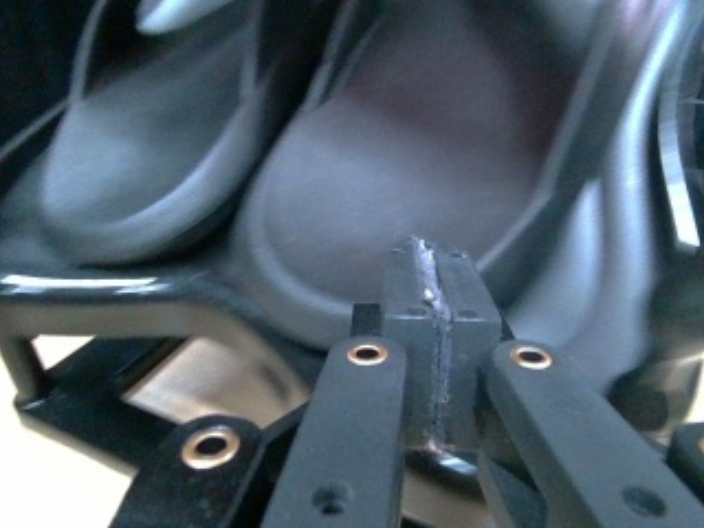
viewer distance to the shoe seen at (x=434, y=144):
17.5 centimetres
straight-line distance the spot at (x=177, y=394) to the shoe seen at (x=434, y=144):
19.5 centimetres
farther one between the spot at (x=177, y=394) and the spot at (x=324, y=161):
the spot at (x=177, y=394)
